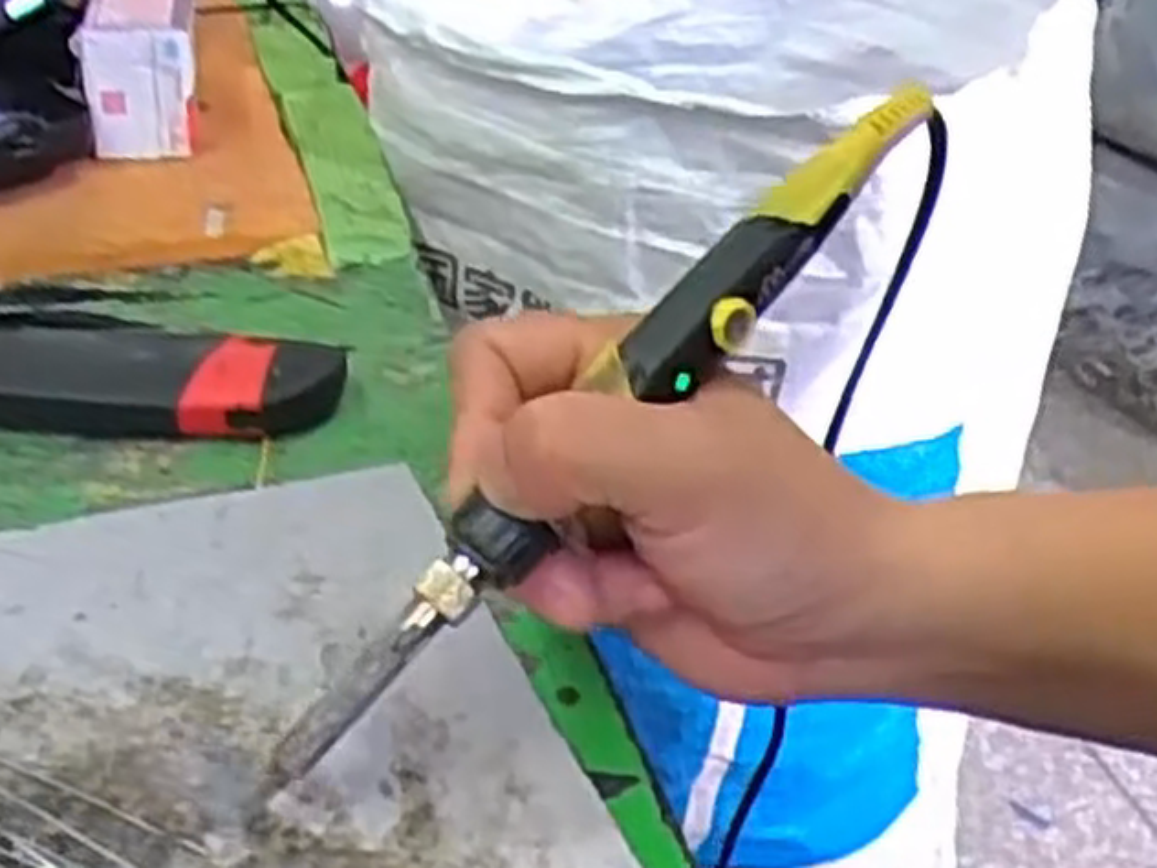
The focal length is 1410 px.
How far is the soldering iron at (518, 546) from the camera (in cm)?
29.3
